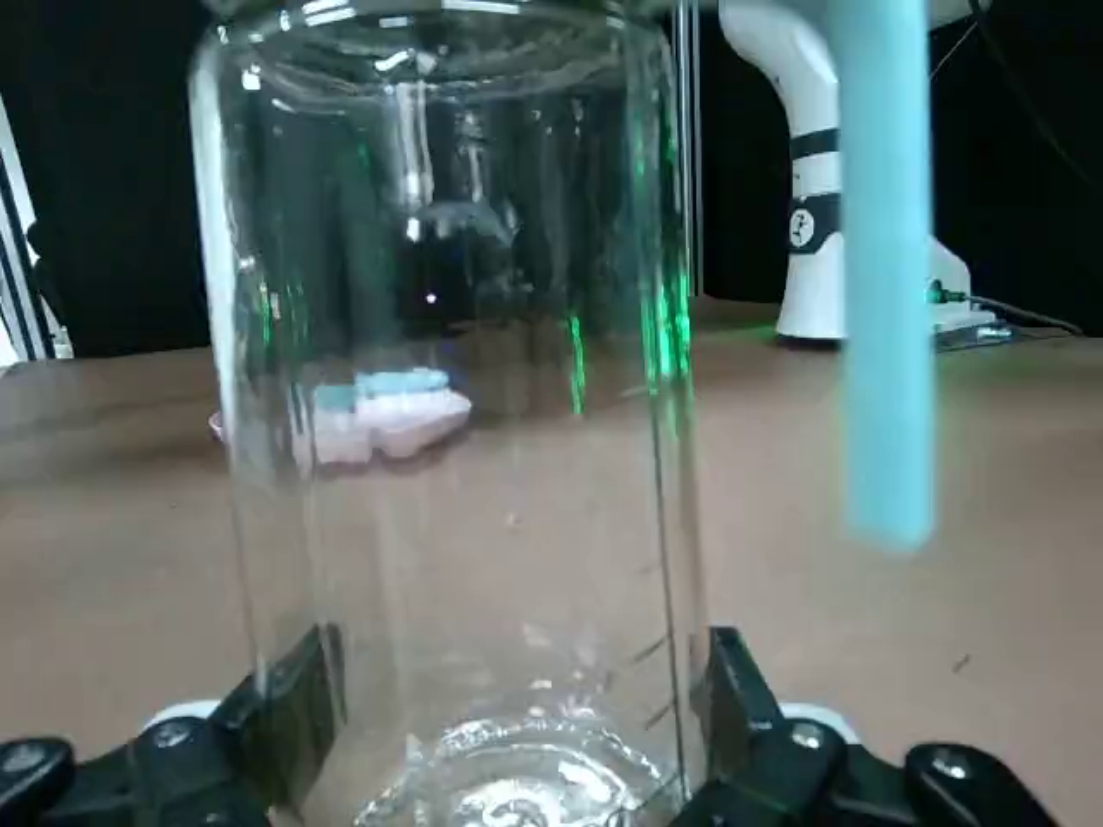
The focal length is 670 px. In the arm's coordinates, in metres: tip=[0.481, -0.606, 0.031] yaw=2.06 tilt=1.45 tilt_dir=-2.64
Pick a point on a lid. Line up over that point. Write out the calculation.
Lid: pixel (883, 276)
Where the gripper would land: (533, 760)
Error right in the image ≈ 0.080 m
Error up in the image ≈ -0.004 m
Image right, in the arm's axes = (cos(yaw), sin(yaw)) = (cos(2.06), sin(2.06)) = (-0.470, 0.883)
Image up, in the arm's axes = (-sin(yaw), cos(yaw)) = (-0.883, -0.470)
Move = error right × image right + error up × image up = 0.080 × (-0.470, 0.883) + (-0.004) × (-0.883, -0.470) = (-0.034, 0.073) m
New position = tip + move = (0.481, -0.606) + (-0.034, 0.073) = (0.447, -0.533) m
Distance to move = √((-0.034)² + 0.073²) = 0.081 m
Lined up already (within 0.02 m)? 0.081 ≥ 0.02, so no
